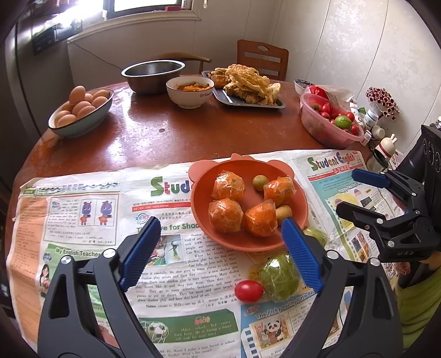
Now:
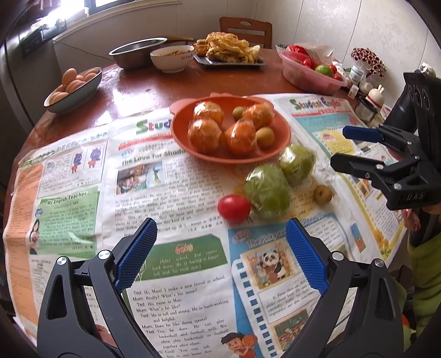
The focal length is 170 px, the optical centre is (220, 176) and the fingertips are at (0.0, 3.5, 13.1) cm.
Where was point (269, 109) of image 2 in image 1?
[291, 185]
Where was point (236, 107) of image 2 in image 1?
[257, 176]
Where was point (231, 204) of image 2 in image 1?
[247, 290]
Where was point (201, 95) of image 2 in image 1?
[219, 150]
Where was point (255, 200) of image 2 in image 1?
[269, 288]
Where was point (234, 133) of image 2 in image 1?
[256, 218]
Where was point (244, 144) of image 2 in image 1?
[265, 231]
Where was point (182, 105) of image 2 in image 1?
[203, 171]
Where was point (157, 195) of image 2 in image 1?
[177, 272]
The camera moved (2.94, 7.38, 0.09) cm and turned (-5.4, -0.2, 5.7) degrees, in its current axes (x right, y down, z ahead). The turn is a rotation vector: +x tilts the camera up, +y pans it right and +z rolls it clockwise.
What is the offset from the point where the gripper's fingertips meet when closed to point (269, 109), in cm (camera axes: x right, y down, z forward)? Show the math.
Same point in image 1: (291, 185)
Lens distortion: too large to triangulate
Depth ≈ 21.0 cm
Right of the camera ≈ 6.6 cm
Down from the camera ≈ -9.0 cm
Offset = (right, down, depth) - fingertips = (6.6, -9.0, 21.0) - (0.0, 3.5, 13.1) = (6.6, -12.5, 7.9) cm
Between the fingers? no
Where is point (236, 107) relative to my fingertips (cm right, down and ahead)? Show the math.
Same point in image 1: (257, 176)
Lens distortion: too large to triangulate
Depth ≈ 24.0 cm
Right of the camera ≈ 2.3 cm
Down from the camera ≈ -10.3 cm
Offset = (right, down, depth) - fingertips = (2.3, -10.3, 24.0) - (0.0, 3.5, 13.1) = (2.3, -13.8, 10.9) cm
Between the fingers? no
